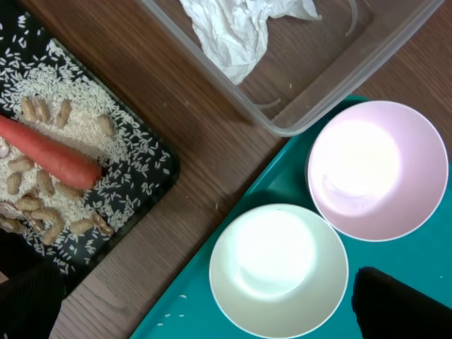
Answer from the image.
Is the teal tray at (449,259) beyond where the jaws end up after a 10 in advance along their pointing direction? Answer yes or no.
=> no
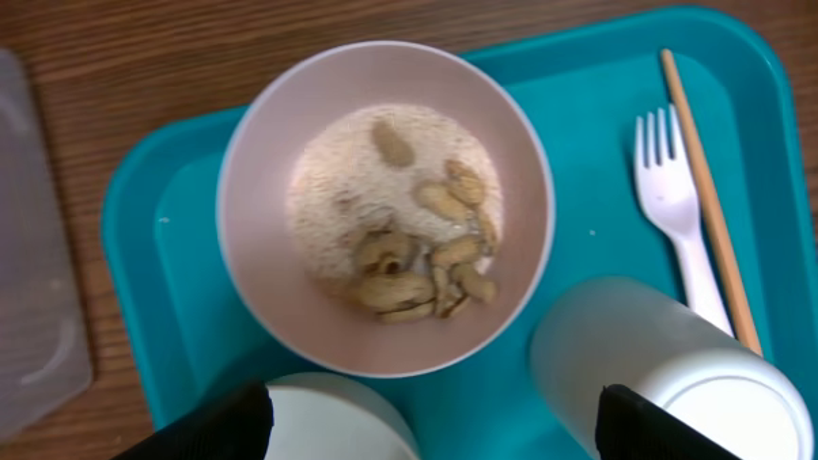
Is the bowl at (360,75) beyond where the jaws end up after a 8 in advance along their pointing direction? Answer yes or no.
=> no
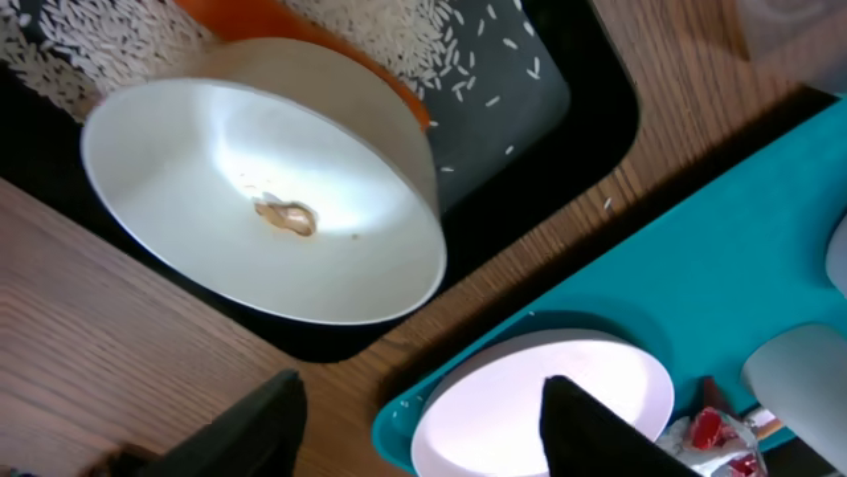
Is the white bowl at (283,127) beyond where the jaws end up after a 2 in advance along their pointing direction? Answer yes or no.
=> yes
